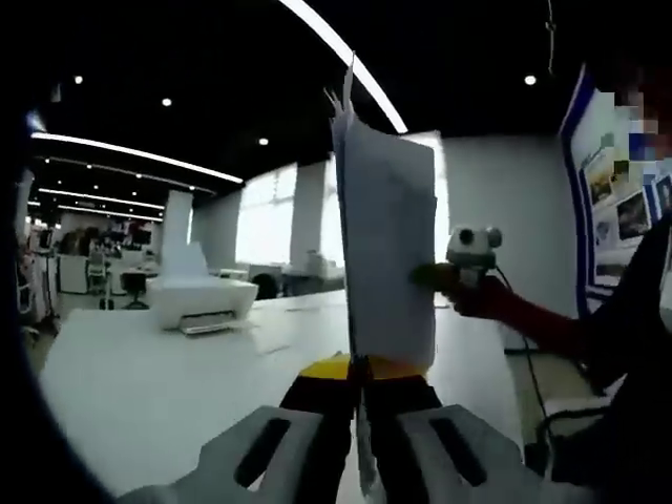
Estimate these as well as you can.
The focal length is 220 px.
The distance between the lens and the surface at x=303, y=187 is 3.5 meters.
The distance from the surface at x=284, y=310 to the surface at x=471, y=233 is 0.9 meters.
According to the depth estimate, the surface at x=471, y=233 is 0.3 meters from the camera.
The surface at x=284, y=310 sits 1.0 meters from the camera.
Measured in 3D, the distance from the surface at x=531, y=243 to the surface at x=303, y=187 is 3.3 meters.
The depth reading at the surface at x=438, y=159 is 2.4 meters.
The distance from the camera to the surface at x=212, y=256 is 5.0 meters.
